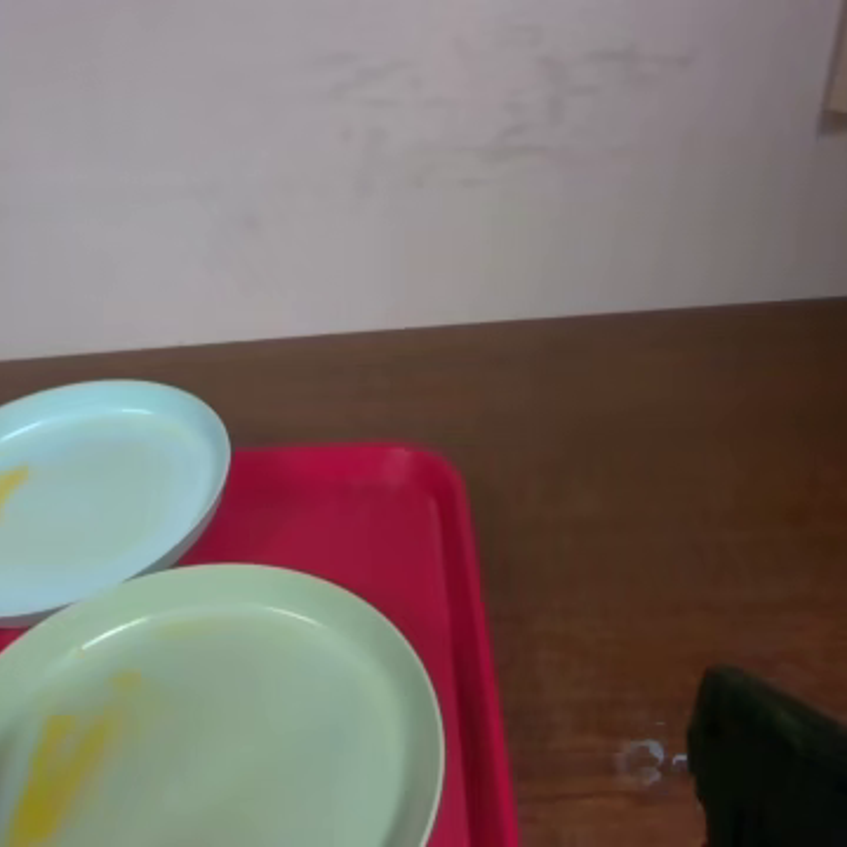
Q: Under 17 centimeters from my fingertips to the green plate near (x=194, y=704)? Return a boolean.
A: False
